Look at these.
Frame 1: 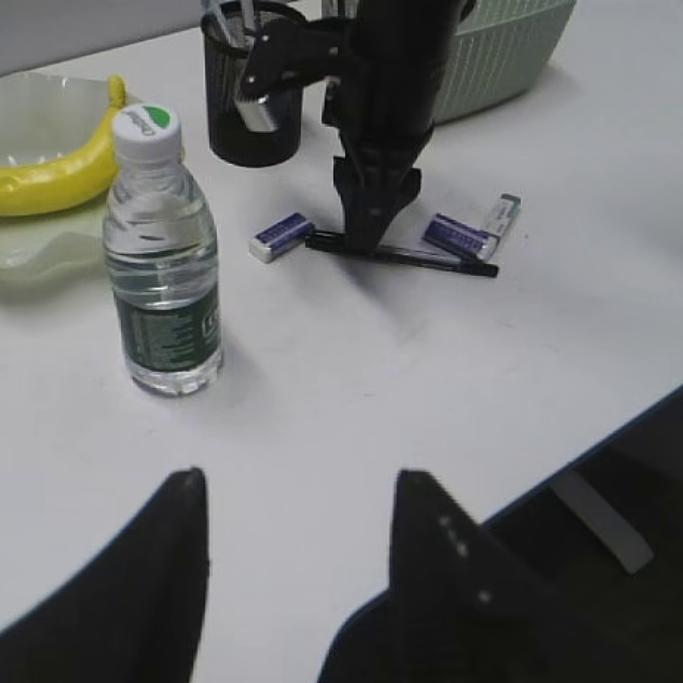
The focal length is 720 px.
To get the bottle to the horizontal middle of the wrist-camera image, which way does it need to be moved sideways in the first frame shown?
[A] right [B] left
A
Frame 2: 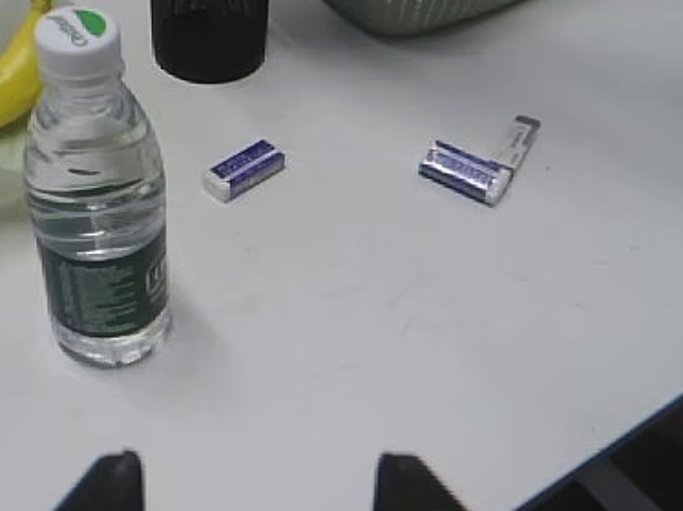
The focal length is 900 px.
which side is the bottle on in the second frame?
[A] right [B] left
B
